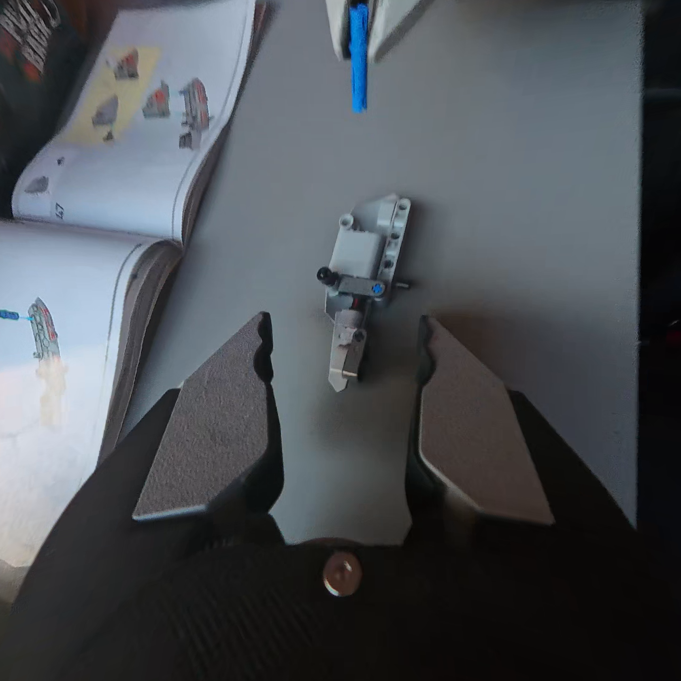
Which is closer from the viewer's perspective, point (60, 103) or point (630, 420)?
point (630, 420)

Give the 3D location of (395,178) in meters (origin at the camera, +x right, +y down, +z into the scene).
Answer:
(0.031, -0.091, 0.187)

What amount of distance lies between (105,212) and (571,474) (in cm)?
25.9

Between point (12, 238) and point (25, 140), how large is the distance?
9.1 cm

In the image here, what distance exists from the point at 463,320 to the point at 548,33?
18.7 centimetres

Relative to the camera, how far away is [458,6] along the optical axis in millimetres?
212

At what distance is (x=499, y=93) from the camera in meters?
0.190

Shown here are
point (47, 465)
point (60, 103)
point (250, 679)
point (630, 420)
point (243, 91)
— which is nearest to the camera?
point (250, 679)

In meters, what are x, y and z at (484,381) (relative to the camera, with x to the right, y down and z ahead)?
(0.042, 0.012, 0.093)

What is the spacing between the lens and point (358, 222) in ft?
0.528

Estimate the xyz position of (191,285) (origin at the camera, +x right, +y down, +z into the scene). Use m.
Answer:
(-0.086, -0.032, 0.191)

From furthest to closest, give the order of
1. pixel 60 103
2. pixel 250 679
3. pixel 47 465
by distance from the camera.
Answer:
pixel 60 103 → pixel 47 465 → pixel 250 679

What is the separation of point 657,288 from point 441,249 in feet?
0.540

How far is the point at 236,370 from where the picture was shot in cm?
9.8

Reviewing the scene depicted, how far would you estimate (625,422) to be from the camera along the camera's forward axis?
13.6 cm

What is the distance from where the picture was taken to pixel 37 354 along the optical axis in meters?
0.179

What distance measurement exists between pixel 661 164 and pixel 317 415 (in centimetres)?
37.2

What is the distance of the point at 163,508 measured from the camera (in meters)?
0.062

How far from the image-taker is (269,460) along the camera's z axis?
0.072 metres

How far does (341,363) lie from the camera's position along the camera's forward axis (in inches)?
5.68

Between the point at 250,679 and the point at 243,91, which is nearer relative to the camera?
the point at 250,679

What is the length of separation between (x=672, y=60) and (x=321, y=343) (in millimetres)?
358

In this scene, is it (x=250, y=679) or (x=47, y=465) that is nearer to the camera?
(x=250, y=679)
